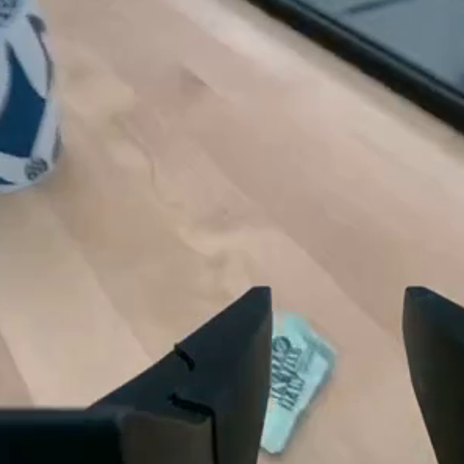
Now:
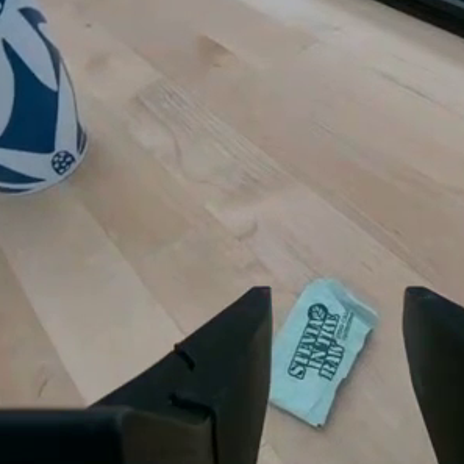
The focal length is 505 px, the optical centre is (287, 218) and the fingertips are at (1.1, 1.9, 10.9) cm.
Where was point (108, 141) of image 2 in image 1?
[83, 154]
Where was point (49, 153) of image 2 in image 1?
[25, 158]
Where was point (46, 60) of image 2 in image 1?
[41, 68]
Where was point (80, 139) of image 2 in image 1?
[56, 149]
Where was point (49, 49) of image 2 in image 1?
[46, 58]
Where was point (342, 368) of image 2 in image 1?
[302, 399]
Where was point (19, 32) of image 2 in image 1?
[23, 37]
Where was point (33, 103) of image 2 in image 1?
[21, 108]
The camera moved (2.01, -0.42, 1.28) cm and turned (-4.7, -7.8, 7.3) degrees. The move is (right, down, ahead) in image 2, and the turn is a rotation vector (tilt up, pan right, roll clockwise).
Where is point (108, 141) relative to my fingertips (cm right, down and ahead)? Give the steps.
Same point in image 1: (83, 154)
Lens distortion: small
With the camera's turn undone = (83, 154) rotated by (4.7, 7.8, -7.3) degrees = (149, 137)
Disparity in x = 149 - 108 = 41 px
Pixels from centre = 149 - 287 = -138 px
Depth = (focal length * move right - pixels from centre * move ahead) / disparity = (505 * 2.01 - (-138) * 1.28) / 41 = (1015.05 - (-176.64)) / 41 = 1191.69 / 41 = 29.1 cm
Right of the camera = (x - centre x) * depth / focal length = (108 - 287) * 29.1 / 505 = -10.3 cm
Down from the camera = (y - centre y) * depth / focal length = (141 - 218) * 29.1 / 505 = -4.4 cm
From the fingertips = (right, down, depth) - fingertips = (-10.3, -4.4, 29.1) - (1.1, 1.9, 10.9) = (-11.4, -6.3, 18.2) cm
Between the fingers? no
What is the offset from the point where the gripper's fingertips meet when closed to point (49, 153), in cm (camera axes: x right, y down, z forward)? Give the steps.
Same point in image 1: (25, 158)
Lens distortion: small
With the camera's turn undone = (25, 158) rotated by (4.7, 7.8, -7.3) degrees = (97, 148)
Disparity in x = 97 - 49 = 48 px
Pixels from centre = 97 - 287 = -190 px
Depth = (focal length * move right - pixels from centre * move ahead) / disparity = (505 * 2.01 - (-190) * 1.28) / 48 = (1015.05 - (-243.2)) / 48 = 1258.25 / 48 = 26.2 cm
Right of the camera ~ -12.5 cm
Down from the camera ~ -3.4 cm
From the fingertips = (right, down, depth) - fingertips = (-12.5, -3.4, 26.2) - (1.1, 1.9, 10.9) = (-13.6, -5.3, 15.3) cm
Between the fingers? no
